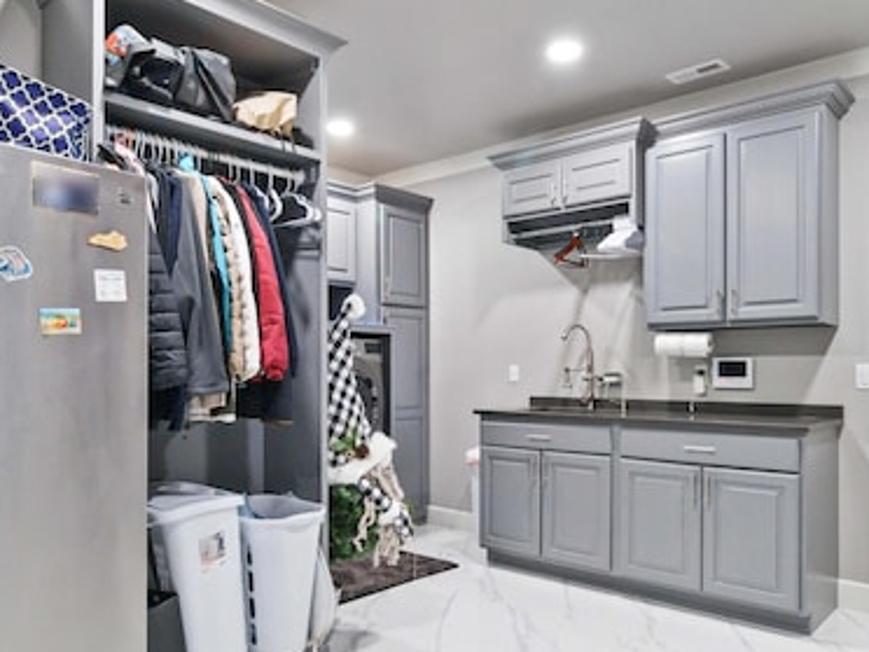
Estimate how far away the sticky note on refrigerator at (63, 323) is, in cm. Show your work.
Edges: (38, 321), (82, 321)
True size ≈ 10.4 cm
Size in pixels = 82 − 38 = 44 px
Focal length ≈ 730 px
Distance = focal length × true size ÷ size in pixels = 730 × 10.4 ÷ 44 = 172.5 cm
